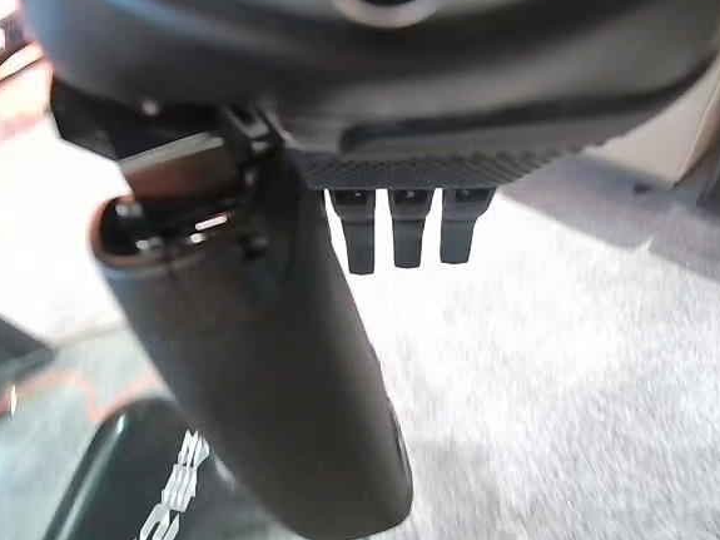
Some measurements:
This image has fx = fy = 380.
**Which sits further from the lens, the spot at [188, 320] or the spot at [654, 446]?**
The spot at [654, 446] is deeper.

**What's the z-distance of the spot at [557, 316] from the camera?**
Somewhere near 64.4 cm.

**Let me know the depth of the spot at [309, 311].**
7.2 cm.

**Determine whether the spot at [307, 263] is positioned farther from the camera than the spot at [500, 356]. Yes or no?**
no

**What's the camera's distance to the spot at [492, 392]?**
It's roughly 59.9 cm from the lens.

